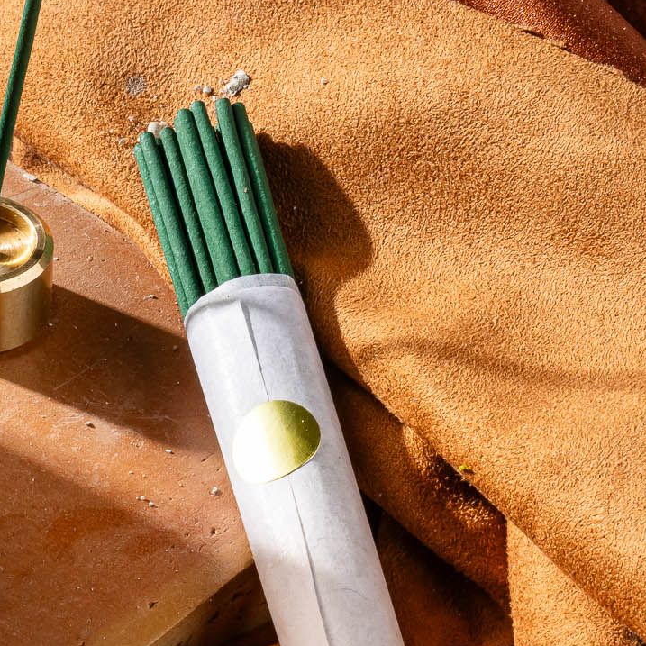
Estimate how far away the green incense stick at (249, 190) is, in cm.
71.2
